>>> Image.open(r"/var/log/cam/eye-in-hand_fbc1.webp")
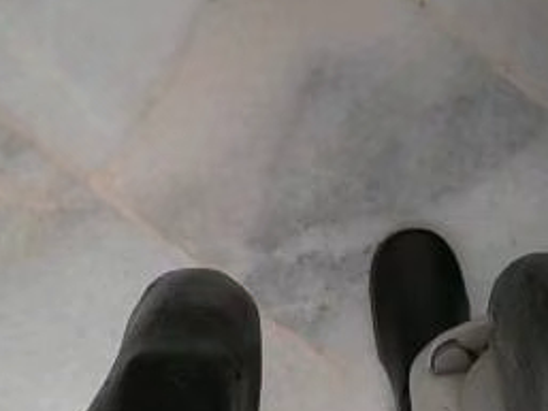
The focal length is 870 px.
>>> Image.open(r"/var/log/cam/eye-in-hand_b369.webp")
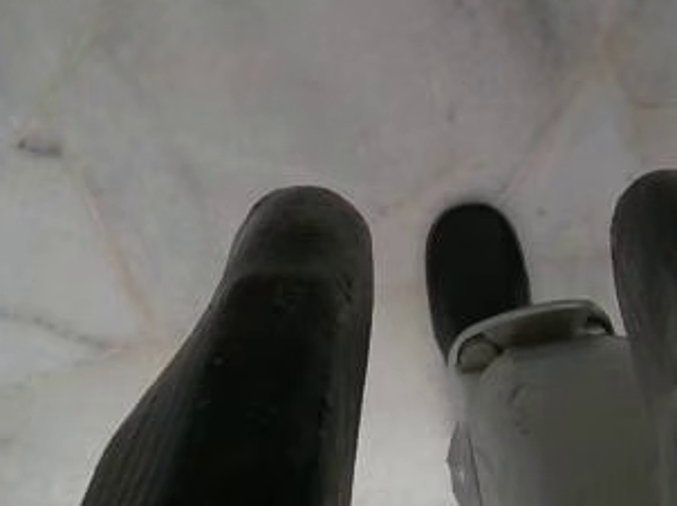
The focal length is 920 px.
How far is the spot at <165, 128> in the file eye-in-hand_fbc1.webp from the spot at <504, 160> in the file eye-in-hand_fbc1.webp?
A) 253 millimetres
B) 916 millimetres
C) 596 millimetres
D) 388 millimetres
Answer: A
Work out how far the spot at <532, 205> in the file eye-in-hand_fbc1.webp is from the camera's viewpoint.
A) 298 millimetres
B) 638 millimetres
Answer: B
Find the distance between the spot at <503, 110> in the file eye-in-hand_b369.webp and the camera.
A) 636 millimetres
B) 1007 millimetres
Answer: A
